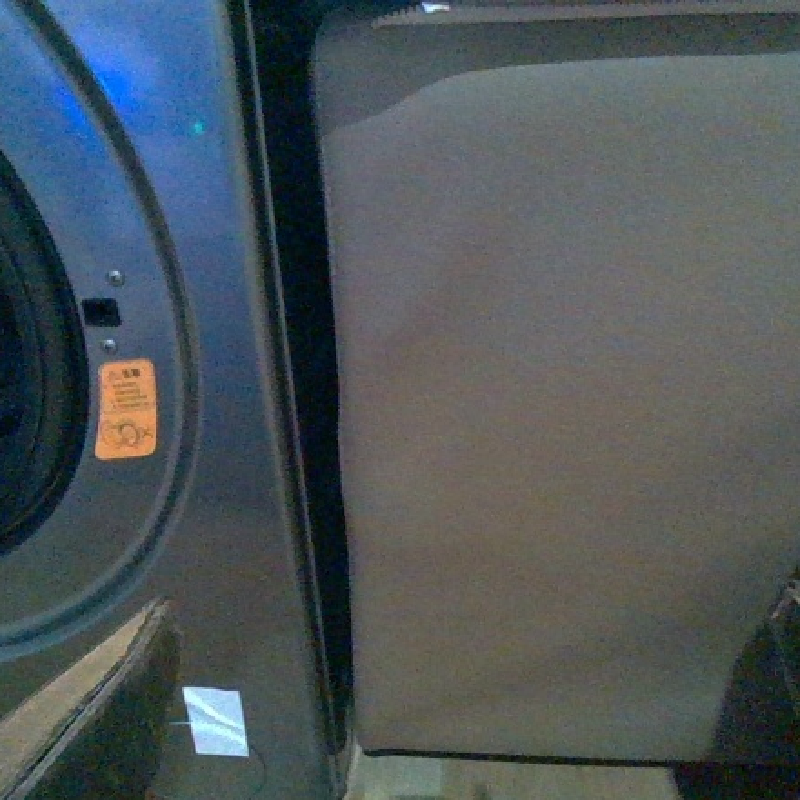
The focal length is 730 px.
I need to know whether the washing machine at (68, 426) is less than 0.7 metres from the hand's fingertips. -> Yes
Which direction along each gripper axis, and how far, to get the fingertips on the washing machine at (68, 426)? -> Left by 0.192 metres, then down by 0.119 metres, then forward by 0.271 metres
